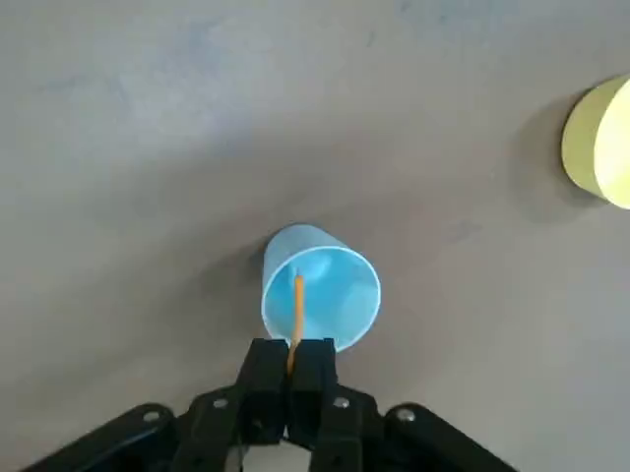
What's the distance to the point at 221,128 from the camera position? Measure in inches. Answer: 10.6 inches
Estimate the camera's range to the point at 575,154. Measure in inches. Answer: 12.9 inches
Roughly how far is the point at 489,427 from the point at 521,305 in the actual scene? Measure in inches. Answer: 6.0 inches
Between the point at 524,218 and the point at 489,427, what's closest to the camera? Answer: the point at 524,218
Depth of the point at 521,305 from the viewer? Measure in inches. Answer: 15.2 inches
